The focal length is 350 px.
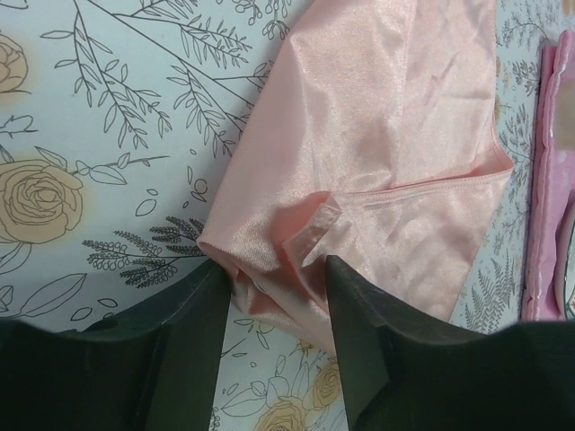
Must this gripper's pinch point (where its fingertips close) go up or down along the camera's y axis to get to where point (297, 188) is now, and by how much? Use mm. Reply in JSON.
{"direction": "up", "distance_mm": 31}

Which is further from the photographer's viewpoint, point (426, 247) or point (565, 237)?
point (565, 237)

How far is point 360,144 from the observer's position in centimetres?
19.0

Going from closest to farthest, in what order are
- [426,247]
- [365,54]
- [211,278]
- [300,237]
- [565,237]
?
[211,278]
[300,237]
[365,54]
[426,247]
[565,237]

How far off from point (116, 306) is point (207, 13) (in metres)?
0.117

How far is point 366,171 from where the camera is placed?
19.7cm

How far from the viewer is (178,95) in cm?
13.3

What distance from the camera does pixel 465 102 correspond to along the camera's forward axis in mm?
274

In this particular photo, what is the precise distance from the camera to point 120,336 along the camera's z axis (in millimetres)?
62

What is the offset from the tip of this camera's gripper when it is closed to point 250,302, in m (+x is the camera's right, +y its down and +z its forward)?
(-0.012, 0.019, 0.006)

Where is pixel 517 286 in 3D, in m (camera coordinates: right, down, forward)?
(0.278, 0.080, 0.410)

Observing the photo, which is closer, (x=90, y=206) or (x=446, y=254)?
(x=90, y=206)

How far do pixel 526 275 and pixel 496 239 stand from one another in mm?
114

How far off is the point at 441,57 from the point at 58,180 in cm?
25.1

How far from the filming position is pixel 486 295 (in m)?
0.351

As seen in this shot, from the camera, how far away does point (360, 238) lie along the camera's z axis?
0.198 m

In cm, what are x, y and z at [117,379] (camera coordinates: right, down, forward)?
(-2.4, 2.4, 5.2)

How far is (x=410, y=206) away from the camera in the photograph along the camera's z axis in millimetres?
235

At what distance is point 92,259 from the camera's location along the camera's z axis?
0.390 ft

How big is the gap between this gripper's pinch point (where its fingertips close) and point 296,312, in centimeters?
2.3

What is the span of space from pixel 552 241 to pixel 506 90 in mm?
206

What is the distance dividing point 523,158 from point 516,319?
0.631 feet

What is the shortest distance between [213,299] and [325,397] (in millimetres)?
130

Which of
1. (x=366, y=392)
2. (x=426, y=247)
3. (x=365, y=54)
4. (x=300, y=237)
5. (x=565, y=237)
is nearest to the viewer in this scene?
(x=366, y=392)

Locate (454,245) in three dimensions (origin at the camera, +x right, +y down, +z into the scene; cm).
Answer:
(13.2, 2.0, 26.7)

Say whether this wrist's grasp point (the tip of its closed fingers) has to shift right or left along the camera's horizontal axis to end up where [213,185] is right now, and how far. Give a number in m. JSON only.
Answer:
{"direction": "left", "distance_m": 0.026}
